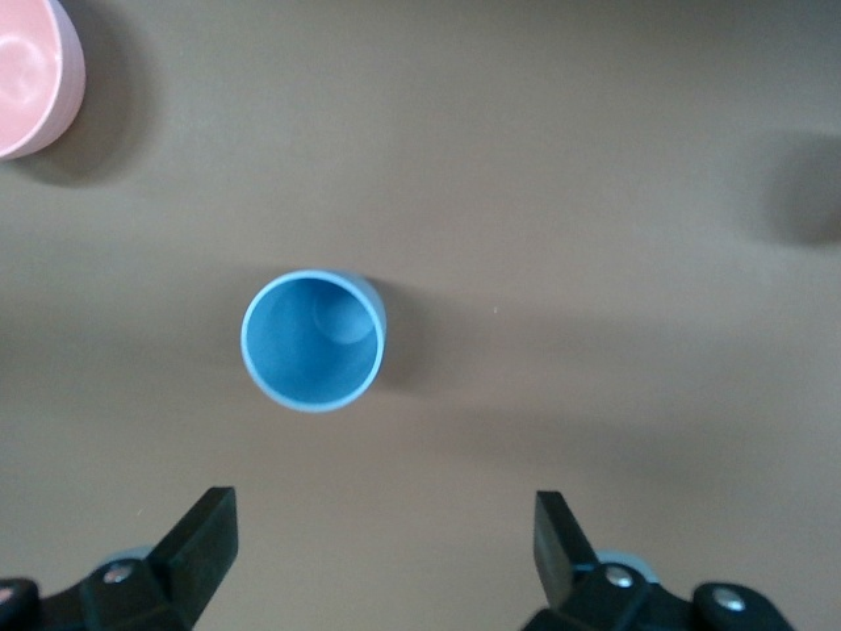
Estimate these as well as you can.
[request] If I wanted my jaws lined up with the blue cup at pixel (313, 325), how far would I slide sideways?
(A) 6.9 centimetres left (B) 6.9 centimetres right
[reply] A
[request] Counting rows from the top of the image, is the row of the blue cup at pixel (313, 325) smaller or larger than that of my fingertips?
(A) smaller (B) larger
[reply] A
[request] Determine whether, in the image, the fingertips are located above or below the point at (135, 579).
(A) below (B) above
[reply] B
